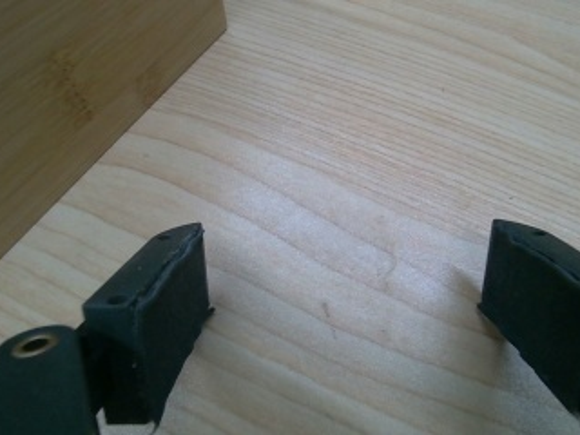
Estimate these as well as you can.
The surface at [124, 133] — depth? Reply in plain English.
From the viewpoint of this photo, the surface at [124, 133] is 14 centimeters away.
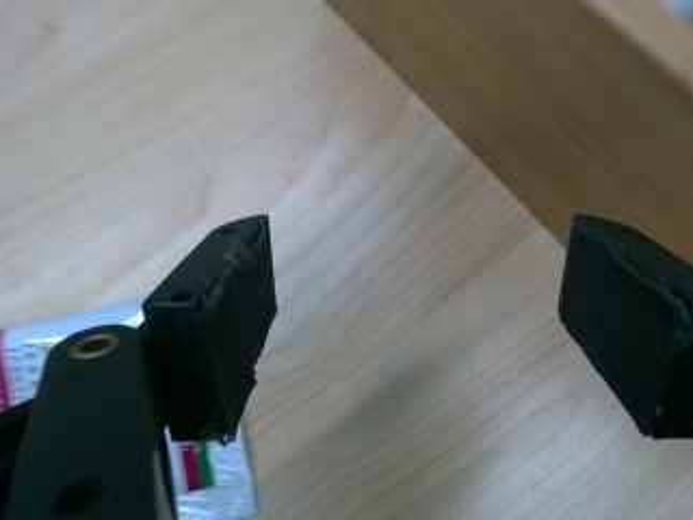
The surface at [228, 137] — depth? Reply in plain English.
From the viewpoint of this photo, the surface at [228, 137] is 17 centimeters away.
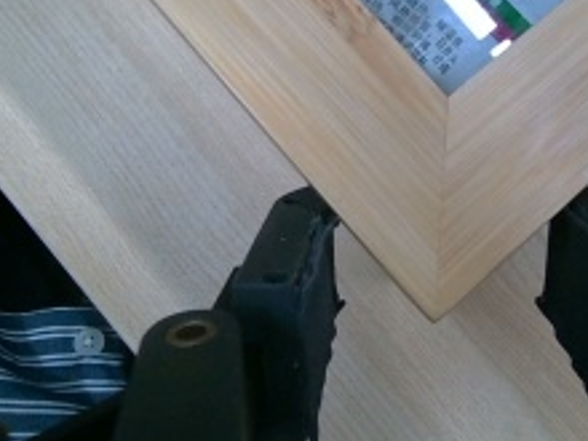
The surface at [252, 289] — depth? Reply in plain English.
From the viewpoint of this photo, the surface at [252, 289] is 7 centimeters away.
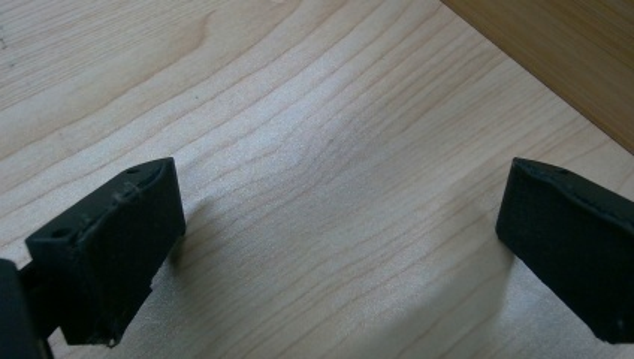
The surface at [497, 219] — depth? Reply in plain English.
From the viewpoint of this photo, the surface at [497, 219] is 9 centimeters away.
